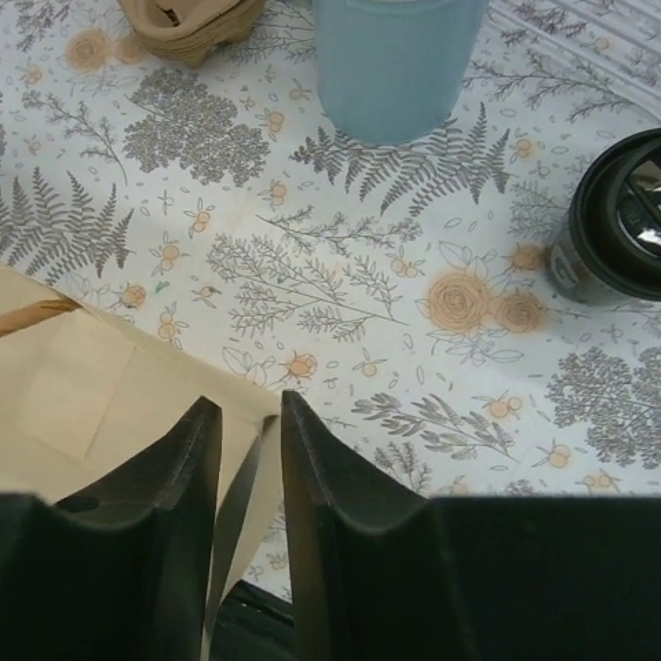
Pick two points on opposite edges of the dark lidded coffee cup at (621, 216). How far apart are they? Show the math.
Physical size ≈ 8.0 cm
Edge pixels: (621, 141), (621, 292)
Size in pixels = 292 - 141 = 151 px
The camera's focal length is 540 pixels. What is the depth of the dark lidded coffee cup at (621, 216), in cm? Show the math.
Distance from the camera = focal length · physical size / size in pixels = 540 · 8.0 / 151 = 28.6 cm
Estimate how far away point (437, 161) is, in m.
0.393
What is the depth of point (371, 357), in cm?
38.0
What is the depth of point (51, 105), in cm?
45.4
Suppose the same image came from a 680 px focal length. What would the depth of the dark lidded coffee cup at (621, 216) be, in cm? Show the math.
Distance from the camera = focal length · physical size / size in pixels = 680 · 8.0 / 151 = 36.0 cm
